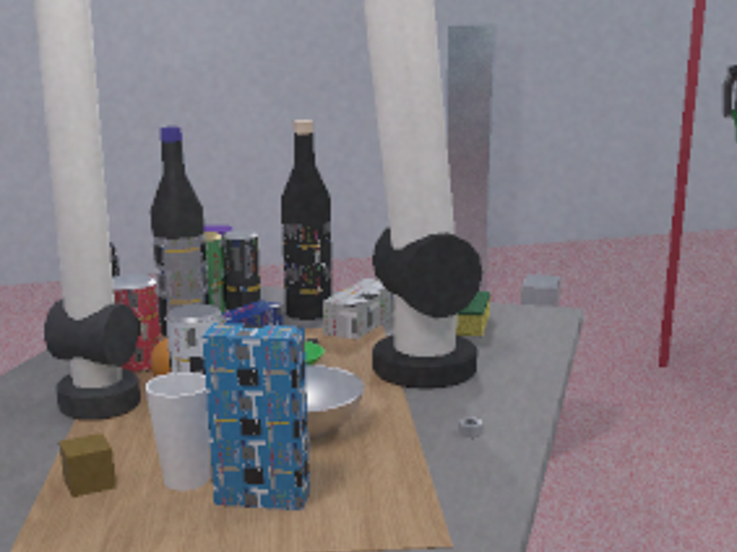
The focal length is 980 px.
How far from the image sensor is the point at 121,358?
1.169 meters

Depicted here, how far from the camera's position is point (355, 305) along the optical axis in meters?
1.430

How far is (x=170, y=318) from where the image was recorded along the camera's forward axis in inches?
45.39

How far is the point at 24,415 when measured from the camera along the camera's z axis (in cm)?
118.3

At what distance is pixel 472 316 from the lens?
1451 millimetres

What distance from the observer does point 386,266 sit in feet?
4.148

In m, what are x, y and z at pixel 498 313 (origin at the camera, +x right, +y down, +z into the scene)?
(0.207, 0.063, 1.567)

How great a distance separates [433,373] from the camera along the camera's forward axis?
4.077 ft

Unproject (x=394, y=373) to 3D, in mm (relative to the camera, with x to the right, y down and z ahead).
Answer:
(33, 128, 1257)

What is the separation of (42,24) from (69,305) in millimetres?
310

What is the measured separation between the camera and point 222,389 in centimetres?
92.0

